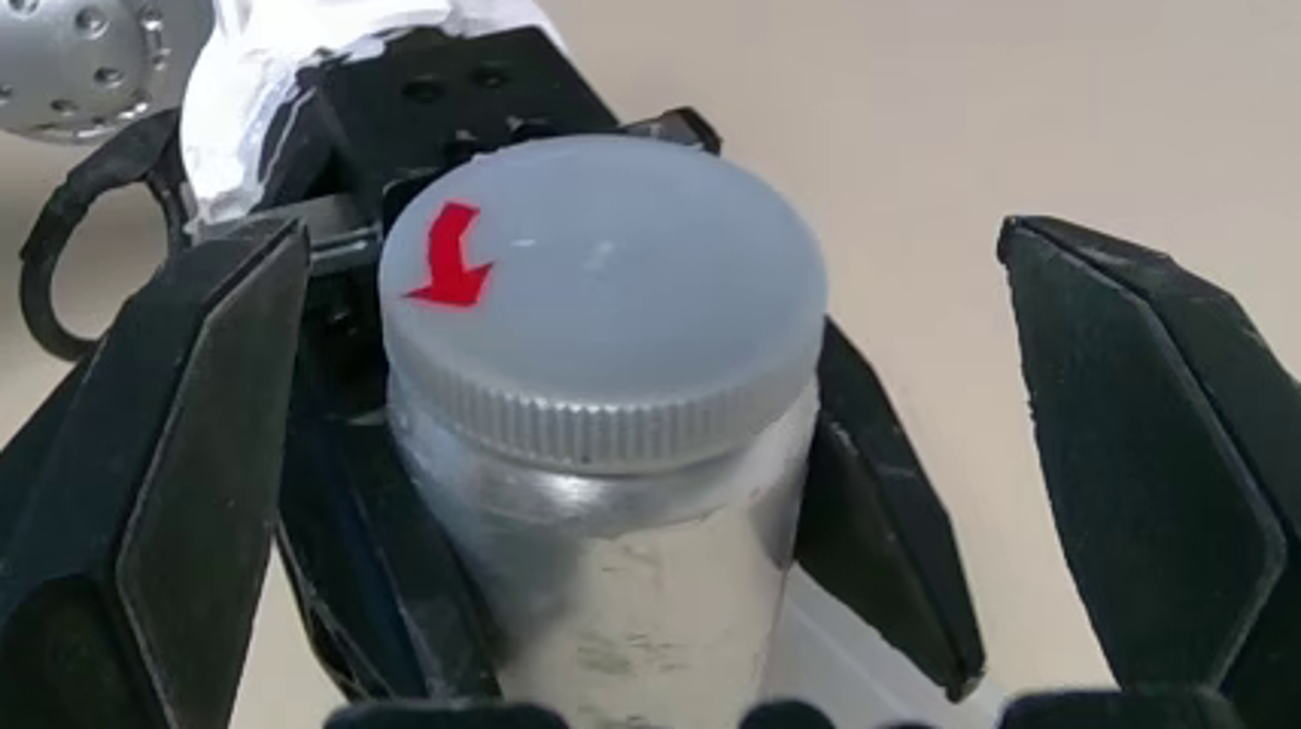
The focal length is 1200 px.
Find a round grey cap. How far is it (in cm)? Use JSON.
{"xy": [600, 299], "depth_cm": 13.9}
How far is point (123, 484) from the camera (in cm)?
8.0
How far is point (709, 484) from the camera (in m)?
0.133
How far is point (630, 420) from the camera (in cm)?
12.6
